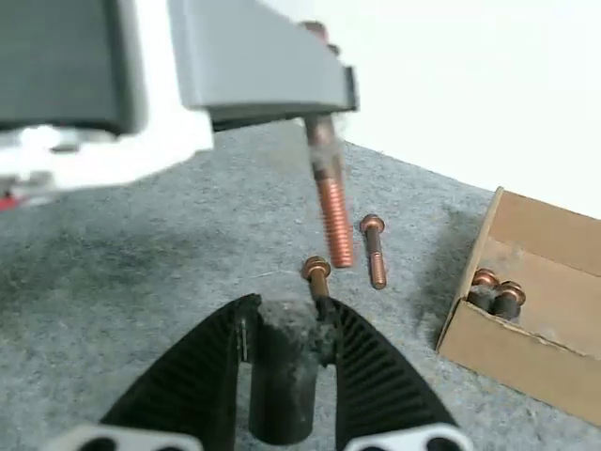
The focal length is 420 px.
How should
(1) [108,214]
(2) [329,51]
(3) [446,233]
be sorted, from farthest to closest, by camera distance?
1. (3) [446,233]
2. (1) [108,214]
3. (2) [329,51]

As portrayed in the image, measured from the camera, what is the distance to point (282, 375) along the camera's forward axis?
4.01 inches

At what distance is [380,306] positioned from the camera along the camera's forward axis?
0.948 ft

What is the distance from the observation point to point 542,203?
33.7 cm

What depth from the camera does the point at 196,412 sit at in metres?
0.080

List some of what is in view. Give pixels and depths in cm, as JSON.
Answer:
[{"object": "held bolt", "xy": [331, 211], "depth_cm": 14.5}, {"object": "black sleeve", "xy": [280, 380], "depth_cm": 10.2}]

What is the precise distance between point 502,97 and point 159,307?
359 mm

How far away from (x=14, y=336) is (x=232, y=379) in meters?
0.203

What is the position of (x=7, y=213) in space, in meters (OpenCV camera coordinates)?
(-0.231, -0.009, 0.322)

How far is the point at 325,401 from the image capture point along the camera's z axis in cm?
22.5

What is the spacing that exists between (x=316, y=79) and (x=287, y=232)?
0.234 m

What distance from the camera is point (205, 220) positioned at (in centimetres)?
34.6

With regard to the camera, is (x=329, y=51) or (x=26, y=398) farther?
(x=26, y=398)

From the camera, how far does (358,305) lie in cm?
28.6

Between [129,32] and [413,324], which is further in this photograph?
[413,324]

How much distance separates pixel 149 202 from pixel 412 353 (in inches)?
9.51

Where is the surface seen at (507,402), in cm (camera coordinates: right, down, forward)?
(11.0, 9.9, 23.9)

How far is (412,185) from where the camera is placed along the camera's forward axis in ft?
1.435
